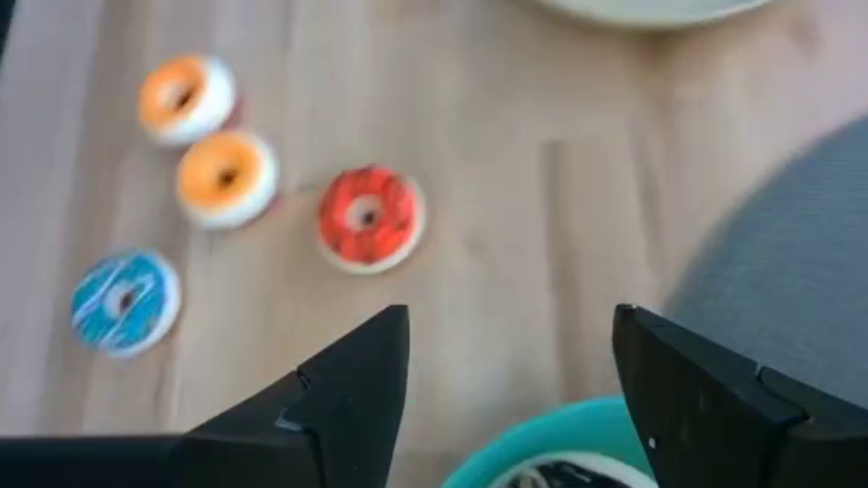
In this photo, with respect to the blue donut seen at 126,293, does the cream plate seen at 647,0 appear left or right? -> right
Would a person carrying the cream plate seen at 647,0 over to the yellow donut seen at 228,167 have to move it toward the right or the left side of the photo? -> left
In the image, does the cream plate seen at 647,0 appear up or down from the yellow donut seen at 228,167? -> up
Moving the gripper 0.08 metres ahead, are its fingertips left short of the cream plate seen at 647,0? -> yes
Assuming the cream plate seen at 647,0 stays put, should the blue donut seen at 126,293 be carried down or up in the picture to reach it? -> up
